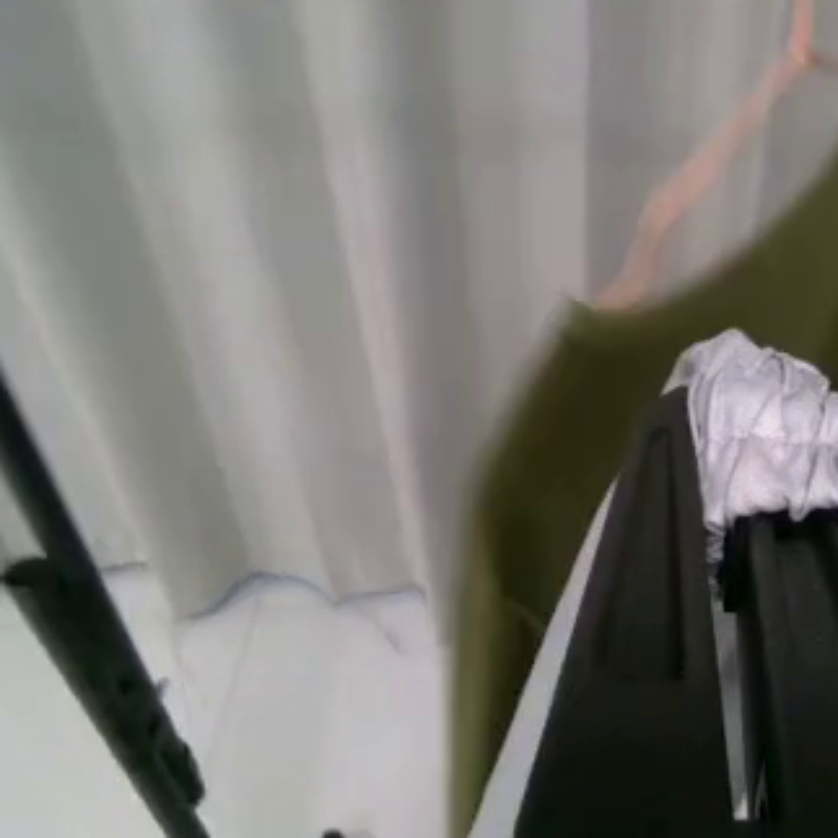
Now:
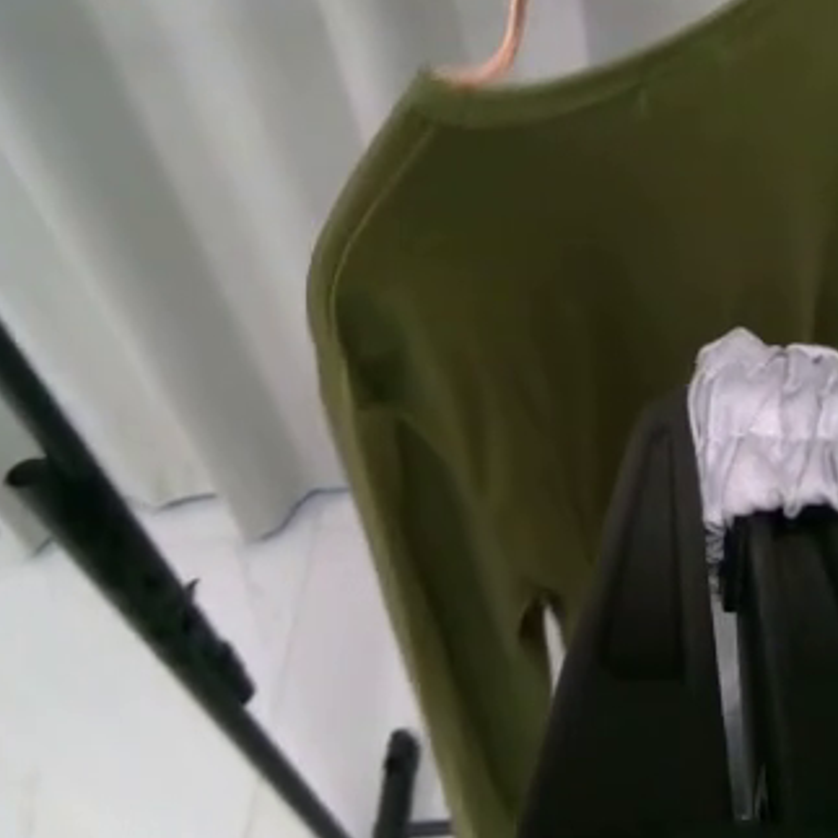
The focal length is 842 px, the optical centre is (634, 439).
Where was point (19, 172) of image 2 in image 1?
[1, 241]
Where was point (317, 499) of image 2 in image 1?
[259, 582]
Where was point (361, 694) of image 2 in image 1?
[298, 789]
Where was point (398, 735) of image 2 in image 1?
[330, 836]
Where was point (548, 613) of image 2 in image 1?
hidden
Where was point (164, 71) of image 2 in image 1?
[164, 158]
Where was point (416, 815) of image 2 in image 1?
out of view
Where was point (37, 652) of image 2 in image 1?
out of view
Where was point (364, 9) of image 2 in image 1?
[370, 121]
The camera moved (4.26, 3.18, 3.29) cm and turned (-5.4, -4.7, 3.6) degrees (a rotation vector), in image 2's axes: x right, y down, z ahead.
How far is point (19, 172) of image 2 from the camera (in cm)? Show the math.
Same point in image 1: (1, 241)
Lens distortion: too large to triangulate
Depth by eye: about 92.3 cm
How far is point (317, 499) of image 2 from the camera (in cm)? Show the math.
Same point in image 1: (259, 582)
Lens distortion: small
Without the rotation = (259, 582) rotated by (5.4, 4.7, -3.6) degrees = (350, 518)
Shift in x = 350 - 317 = 33 px
Pixels from centre = 350 - 634 = -284 px
Depth = (focal length * move right - pixels from centre * move ahead) / shift = (842 * 4.26 - (-284) * 3.29) / 33 = (3586.92 - (-934.36)) / 33 = 4521.28 / 33 = 137.0 cm
